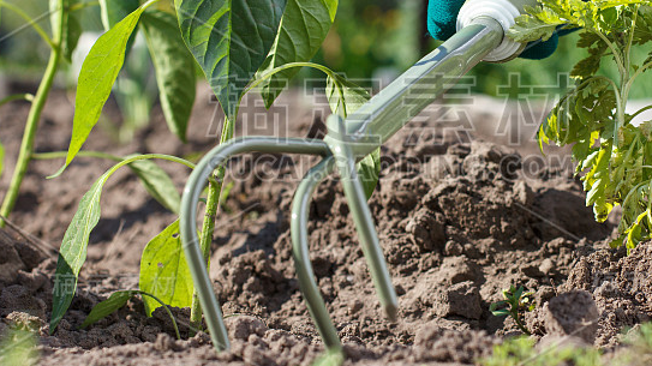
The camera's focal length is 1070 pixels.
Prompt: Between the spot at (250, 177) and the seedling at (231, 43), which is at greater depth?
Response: Probably the spot at (250, 177).

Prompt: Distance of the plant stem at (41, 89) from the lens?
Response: 619 mm.

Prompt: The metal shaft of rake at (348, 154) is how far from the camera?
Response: Looks like 394 mm.

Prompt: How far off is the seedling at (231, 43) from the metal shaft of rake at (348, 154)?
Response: 70 mm

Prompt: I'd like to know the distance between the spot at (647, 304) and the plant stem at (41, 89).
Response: Somewhere around 368 mm.

